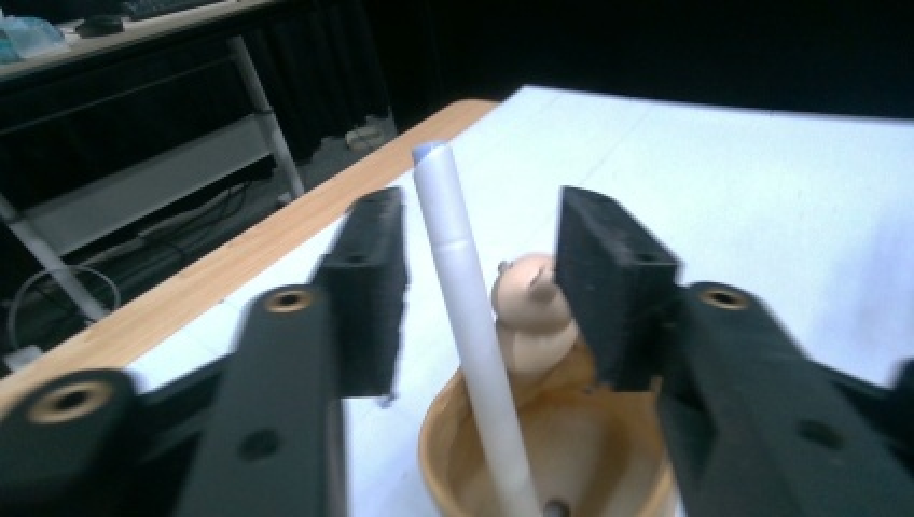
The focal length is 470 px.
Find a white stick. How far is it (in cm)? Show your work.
Position in the image: (436, 177)
Opposite edges: (455, 335), (493, 326)
Size in the image = √((493 − 455)² + (335 − 326)²) = 39 px
Physical size ≈ 1.1 cm
Depth = focal length × physical size ÷ size in the image = 470 × 1.1 ÷ 39 = 13.3 cm
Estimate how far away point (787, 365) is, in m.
0.062
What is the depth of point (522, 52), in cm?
107.4
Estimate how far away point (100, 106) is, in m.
1.281
